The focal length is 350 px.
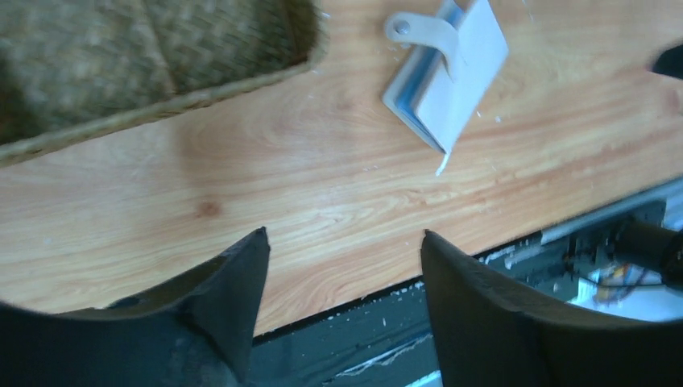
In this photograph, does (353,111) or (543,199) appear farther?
(543,199)

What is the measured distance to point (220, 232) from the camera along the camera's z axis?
0.26 m

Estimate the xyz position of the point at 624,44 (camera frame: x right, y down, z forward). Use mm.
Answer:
(316, -174, 393)

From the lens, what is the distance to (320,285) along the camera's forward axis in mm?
302

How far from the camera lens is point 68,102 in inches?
7.90

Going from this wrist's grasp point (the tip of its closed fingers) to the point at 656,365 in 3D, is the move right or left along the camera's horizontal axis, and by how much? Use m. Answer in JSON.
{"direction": "right", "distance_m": 0.038}

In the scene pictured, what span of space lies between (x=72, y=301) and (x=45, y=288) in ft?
0.06

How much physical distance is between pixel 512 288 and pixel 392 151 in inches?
8.66

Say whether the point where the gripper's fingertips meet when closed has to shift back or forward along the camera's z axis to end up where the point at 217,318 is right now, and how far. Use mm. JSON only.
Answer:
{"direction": "back", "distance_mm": 62}

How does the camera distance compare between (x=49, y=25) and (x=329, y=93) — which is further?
(x=329, y=93)

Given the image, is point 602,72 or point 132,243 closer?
point 132,243

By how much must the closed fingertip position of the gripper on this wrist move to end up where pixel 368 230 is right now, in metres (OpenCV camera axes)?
(0.020, 0.012, 0.160)

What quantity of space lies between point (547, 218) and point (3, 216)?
48.4cm

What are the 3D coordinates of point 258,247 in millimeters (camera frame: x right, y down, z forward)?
(-33, 19, 128)

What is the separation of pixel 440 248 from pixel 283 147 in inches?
6.72

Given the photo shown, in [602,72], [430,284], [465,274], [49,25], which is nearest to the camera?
[465,274]

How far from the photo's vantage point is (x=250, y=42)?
0.761ft

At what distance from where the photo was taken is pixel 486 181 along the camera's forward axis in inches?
13.93

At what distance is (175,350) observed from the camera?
0.07m

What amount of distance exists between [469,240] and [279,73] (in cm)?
26.8

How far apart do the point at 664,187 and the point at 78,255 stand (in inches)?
27.59

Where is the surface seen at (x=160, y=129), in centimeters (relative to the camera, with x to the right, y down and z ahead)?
(-12.1, -4.4, 22.4)

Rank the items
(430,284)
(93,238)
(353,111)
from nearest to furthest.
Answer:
(430,284), (93,238), (353,111)

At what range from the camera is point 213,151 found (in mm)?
240

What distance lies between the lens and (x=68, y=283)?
0.732 ft

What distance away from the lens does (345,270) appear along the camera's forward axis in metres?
0.31

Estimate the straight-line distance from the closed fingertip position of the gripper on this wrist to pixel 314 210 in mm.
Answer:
136
